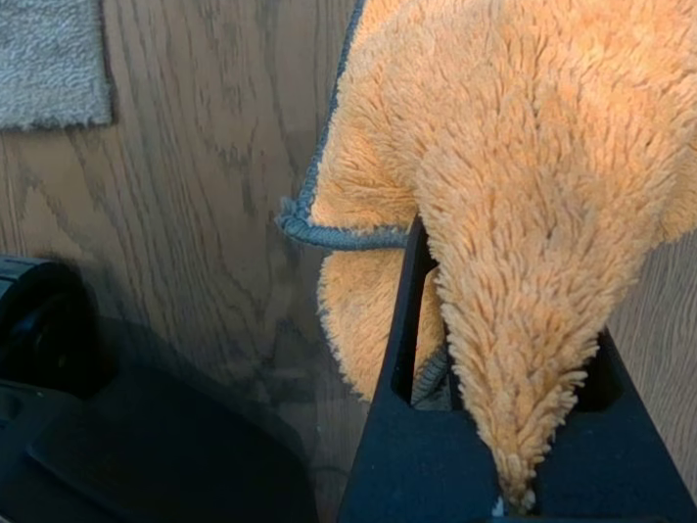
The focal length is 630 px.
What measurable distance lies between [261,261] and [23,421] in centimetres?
20.2

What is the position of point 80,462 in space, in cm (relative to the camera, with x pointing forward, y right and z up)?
(38.7, -15.4, -11.7)

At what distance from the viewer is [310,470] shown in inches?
24.05

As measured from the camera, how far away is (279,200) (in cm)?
49.6

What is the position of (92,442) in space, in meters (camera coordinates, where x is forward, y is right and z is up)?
(0.409, -0.155, -0.110)

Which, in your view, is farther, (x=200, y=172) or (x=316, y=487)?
(x=316, y=487)

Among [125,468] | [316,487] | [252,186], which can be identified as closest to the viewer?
[125,468]

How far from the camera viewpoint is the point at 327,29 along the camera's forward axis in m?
0.428

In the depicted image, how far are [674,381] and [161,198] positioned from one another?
1.459ft

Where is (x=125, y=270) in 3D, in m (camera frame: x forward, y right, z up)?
(0.556, -0.186, -0.007)

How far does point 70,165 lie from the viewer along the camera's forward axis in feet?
1.701

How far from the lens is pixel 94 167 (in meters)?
0.516

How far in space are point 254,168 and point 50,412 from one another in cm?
21.2

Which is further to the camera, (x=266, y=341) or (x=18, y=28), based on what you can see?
(x=266, y=341)

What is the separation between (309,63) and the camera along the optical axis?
44.1 centimetres

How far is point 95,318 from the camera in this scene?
586 mm

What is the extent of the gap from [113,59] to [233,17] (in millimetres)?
99

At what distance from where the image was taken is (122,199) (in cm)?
52.4

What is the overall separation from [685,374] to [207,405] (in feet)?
1.327

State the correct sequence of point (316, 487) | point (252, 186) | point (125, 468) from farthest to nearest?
point (316, 487) → point (252, 186) → point (125, 468)

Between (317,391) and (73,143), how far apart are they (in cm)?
28.6

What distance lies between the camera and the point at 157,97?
1.565 feet
